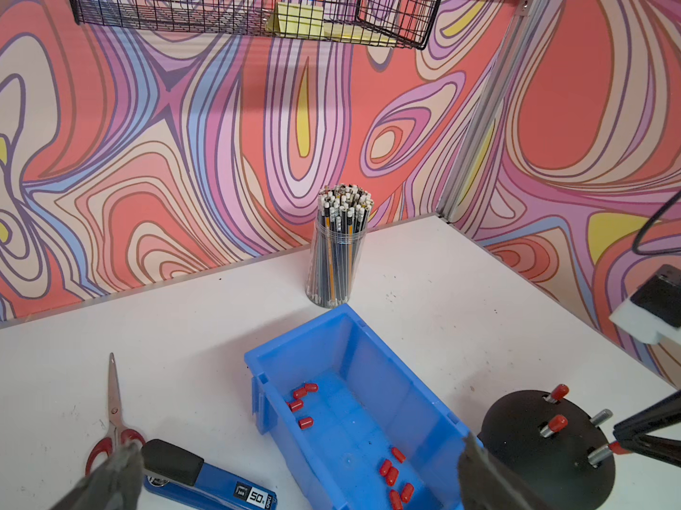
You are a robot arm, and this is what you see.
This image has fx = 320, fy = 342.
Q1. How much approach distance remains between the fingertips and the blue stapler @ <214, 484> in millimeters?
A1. ~138 mm.

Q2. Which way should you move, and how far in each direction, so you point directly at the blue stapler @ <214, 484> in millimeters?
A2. Left by 83 mm; down by 230 mm.

